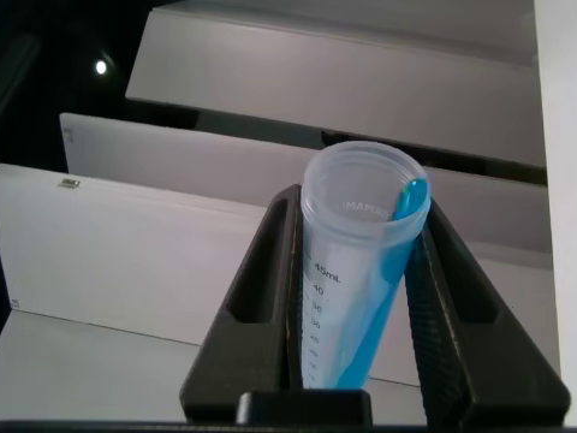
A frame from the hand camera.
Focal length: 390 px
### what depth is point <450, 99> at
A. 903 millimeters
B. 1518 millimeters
B.

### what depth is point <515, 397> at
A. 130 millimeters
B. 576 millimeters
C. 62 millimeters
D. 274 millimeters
C.

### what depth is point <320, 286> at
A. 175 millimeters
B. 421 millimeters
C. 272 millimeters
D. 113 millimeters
D.

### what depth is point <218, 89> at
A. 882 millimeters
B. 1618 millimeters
B.

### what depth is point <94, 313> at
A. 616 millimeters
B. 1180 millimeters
B.

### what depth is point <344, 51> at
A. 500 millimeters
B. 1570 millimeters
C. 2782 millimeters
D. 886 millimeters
B.

